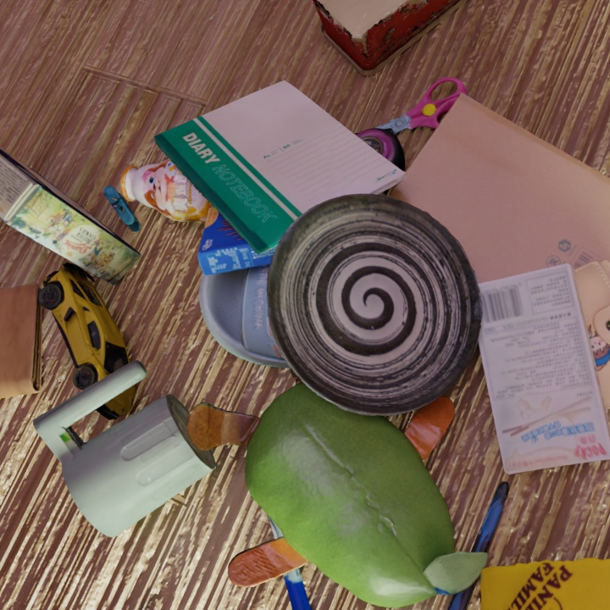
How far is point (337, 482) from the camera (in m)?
0.573
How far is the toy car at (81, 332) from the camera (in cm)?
72.1
